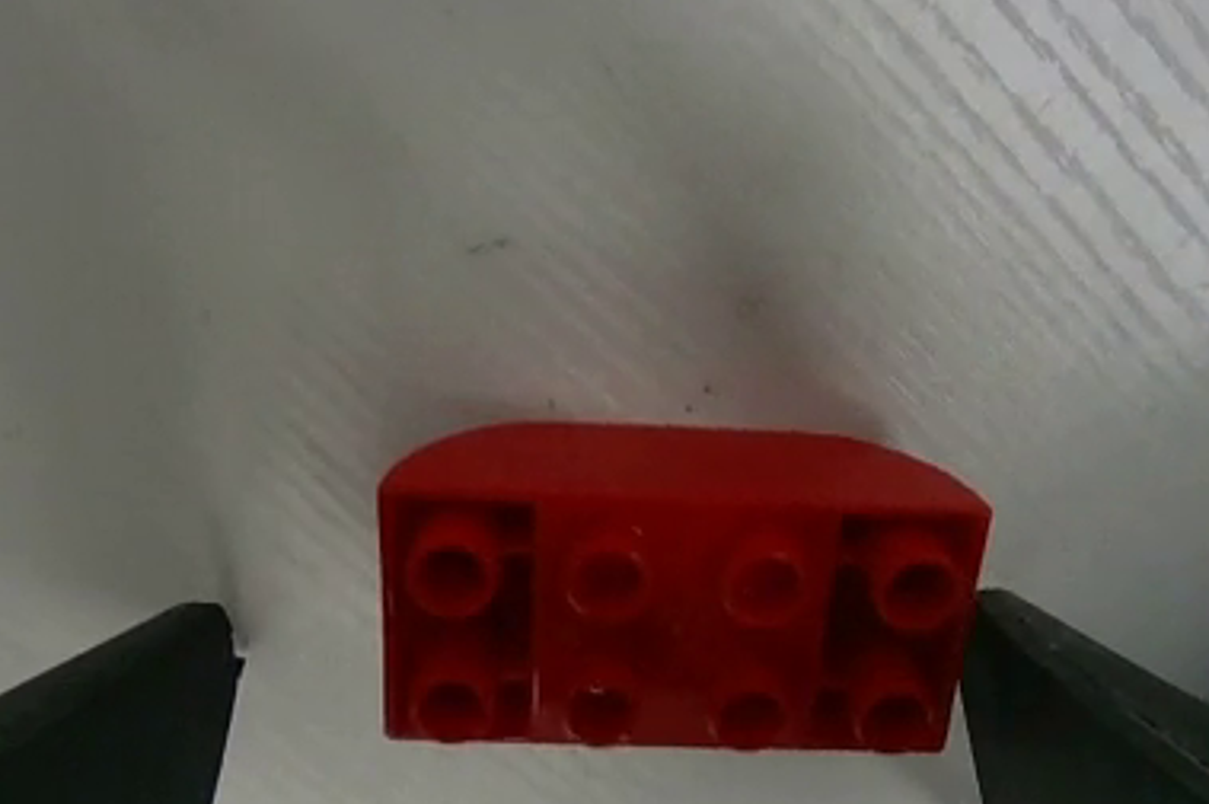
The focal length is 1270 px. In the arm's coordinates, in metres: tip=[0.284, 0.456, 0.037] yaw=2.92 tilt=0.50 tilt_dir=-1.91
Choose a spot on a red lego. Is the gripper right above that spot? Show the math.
Red lego: pixel (601, 585)
Where the gripper would land: (593, 622)
Offset right in the image ≈ 0.001 m
Offset up in the image ≈ 0.015 m
Image right, in the arm's axes = (cos(yaw), sin(yaw)) = (cos(2.92), sin(2.92)) = (-0.976, 0.220)
Image up, in the arm's axes = (-sin(yaw), cos(yaw)) = (-0.220, -0.976)
Move = offset right × image right + offset up × image up = 0.001 × (-0.976, 0.220) + 0.015 × (-0.220, -0.976) = (-0.004, -0.014) m
Target = tip + move = (0.284, 0.456) + (-0.004, -0.014) = (0.280, 0.442) m
Length of the move = √((-0.004)² + (-0.014)²) = 0.015 m
Lined up (within 0.02 m)? 0.015 < 0.02, so yes
